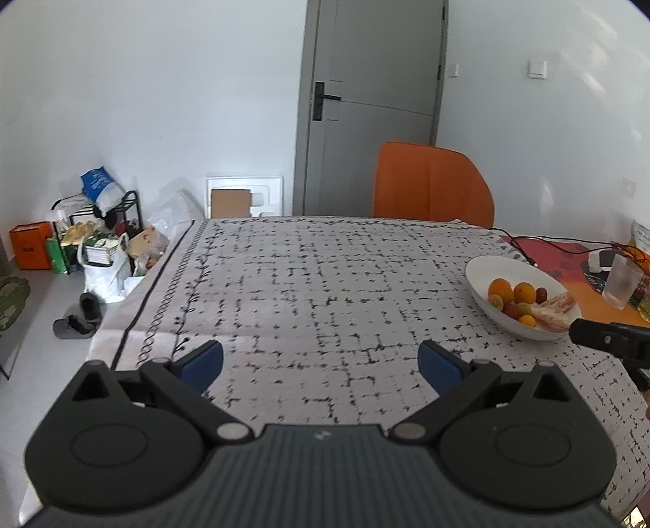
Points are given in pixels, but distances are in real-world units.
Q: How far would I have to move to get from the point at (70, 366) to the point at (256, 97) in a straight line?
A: 172.3 centimeters
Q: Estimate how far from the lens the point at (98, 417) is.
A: 5.2 centimeters
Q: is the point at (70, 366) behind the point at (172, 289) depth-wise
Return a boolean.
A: true
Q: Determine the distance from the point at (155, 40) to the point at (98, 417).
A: 200.0 centimeters
